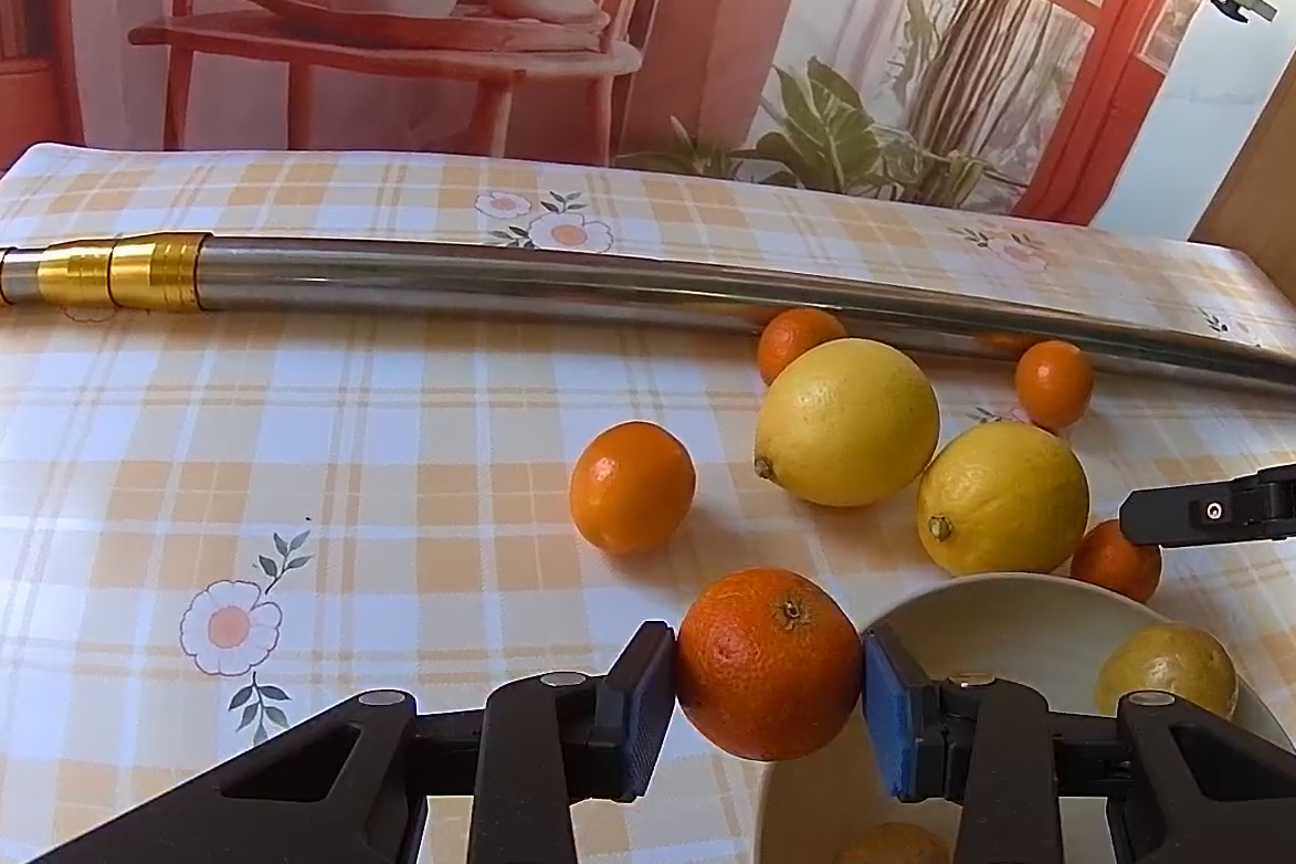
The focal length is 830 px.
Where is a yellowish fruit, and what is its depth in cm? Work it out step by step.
Location: (849, 420)
Endpoints: (768, 392), (930, 455)
Size in pixels = √((930 − 768)² + (455 − 392)²) = 174 px
Actual size ≈ 5.6 cm
Distance from the camera = focal length × actual size / size in pixels = 830 × 5.6 / 174 = 26.7 cm
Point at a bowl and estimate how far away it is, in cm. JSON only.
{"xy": [1045, 634], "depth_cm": 25.1}
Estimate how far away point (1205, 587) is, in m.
0.313
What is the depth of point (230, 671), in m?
0.183
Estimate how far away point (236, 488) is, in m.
0.221
